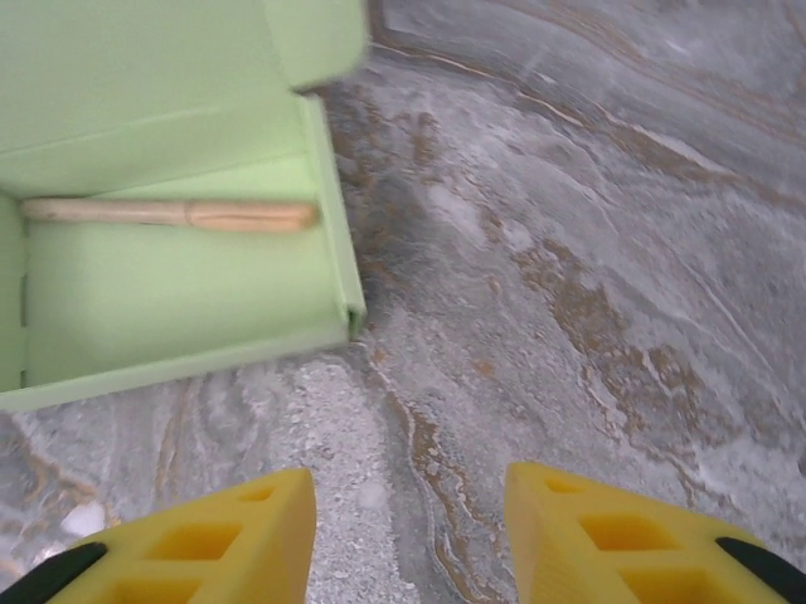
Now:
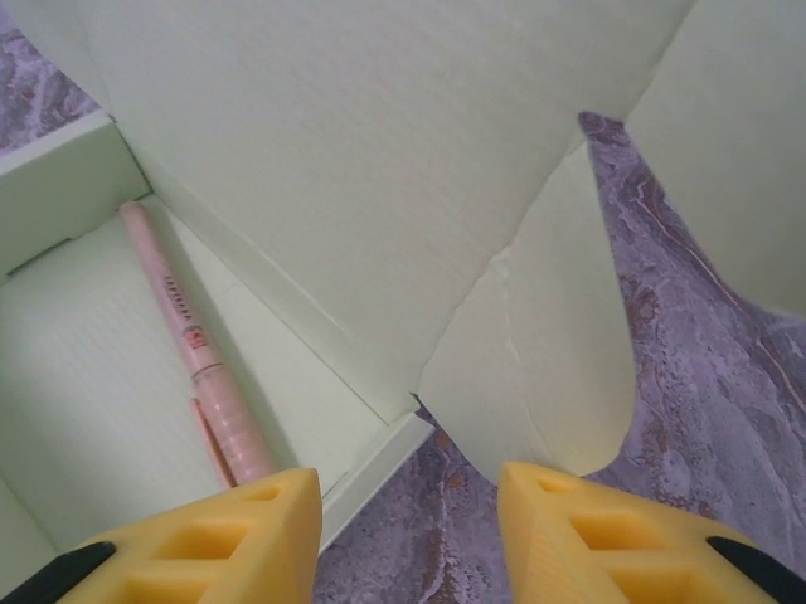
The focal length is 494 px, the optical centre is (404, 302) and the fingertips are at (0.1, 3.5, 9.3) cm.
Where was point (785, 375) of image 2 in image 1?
[550, 106]
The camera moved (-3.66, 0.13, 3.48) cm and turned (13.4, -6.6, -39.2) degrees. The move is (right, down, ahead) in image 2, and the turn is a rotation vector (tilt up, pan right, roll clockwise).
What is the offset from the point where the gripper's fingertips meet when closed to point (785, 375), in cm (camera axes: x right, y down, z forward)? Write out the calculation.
In image 1: (550, 106)
Lens distortion: small
Without the rotation = (550, 106) rotated by (-13.4, 6.6, 39.2) degrees = (660, 370)
Shift in x = 660 − 785 = -125 px
Pixels from centre = 660 − 404 = 256 px
Depth = (focal length × move right − pixels from centre × move ahead) / shift = (494 × (-3.66) − 256 × 3.48) / (-125) = (-1808.04 − 890.88) / (-125) = -2698.92 / (-125) = 21.6 cm
Right of the camera ≈ 16.9 cm
Down from the camera ≈ 3.2 cm
From the fingertips = (right, down, depth) − fingertips = (16.9, 3.2, 21.6) − (0.1, 3.5, 9.3) = (16.8, -0.3, 12.3) cm
Would the fingertips close on that exact spot? no
